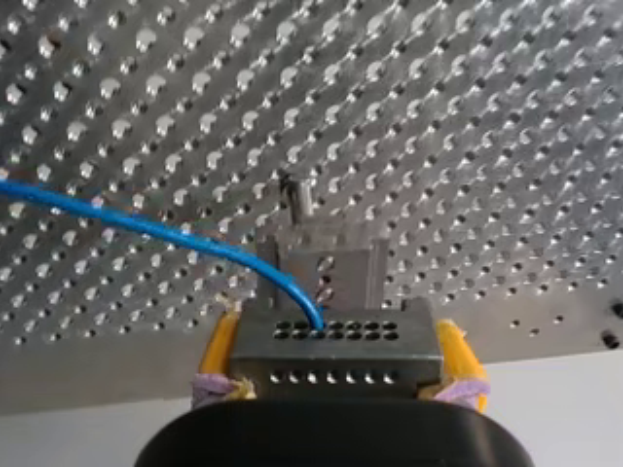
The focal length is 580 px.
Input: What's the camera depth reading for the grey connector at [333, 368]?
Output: 11.5 cm
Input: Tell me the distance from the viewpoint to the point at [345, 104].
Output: 28.2 cm
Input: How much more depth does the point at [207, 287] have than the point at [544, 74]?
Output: 5.9 cm
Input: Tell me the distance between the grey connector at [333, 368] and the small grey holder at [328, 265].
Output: 7.8 cm
